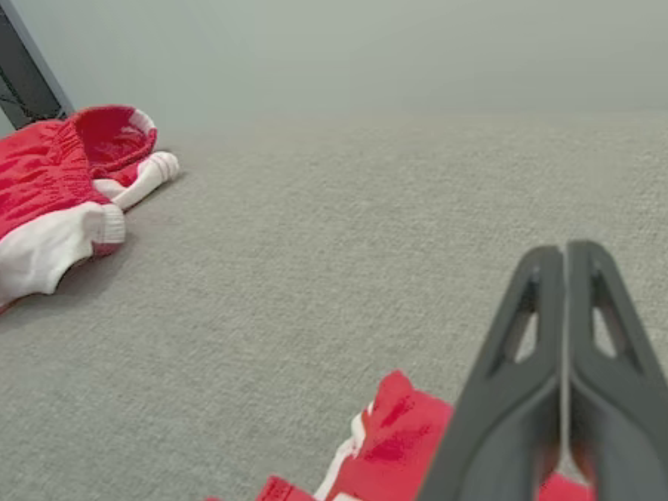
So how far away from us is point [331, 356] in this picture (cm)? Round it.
About 30 centimetres.
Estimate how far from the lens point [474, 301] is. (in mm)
About 288 millimetres.
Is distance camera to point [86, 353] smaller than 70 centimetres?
Yes.
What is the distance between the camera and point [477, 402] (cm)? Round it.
About 8 centimetres.
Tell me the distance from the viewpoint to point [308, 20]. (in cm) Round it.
About 88 centimetres.
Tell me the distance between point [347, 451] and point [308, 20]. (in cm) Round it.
About 71 centimetres.
